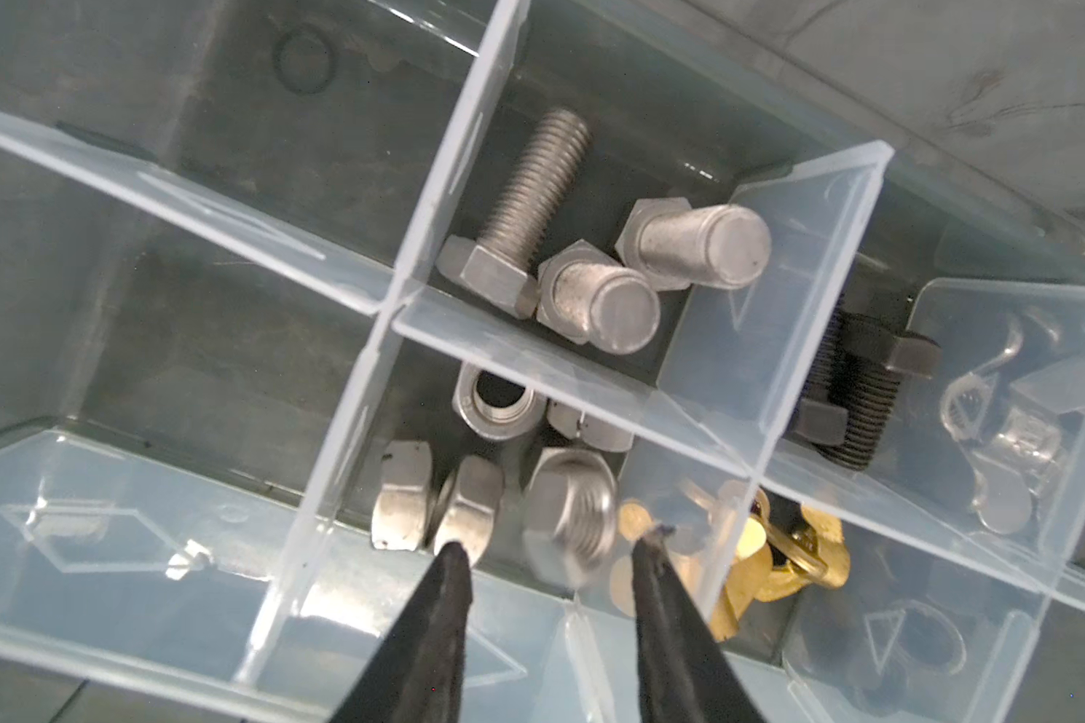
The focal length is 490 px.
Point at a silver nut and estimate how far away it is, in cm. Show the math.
Location: (497, 421)
Edge pixels: (454, 391), (537, 426)
Size in pixels = sqrt((537 - 454)**2 + (426 - 391)**2) = 90 px
True size ~ 2.3 cm
Distance = focal length * true size / size in pixels = 490 * 2.3 / 90 = 12.5 cm
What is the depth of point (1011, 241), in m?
0.112
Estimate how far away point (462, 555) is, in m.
0.090
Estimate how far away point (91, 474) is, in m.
0.110
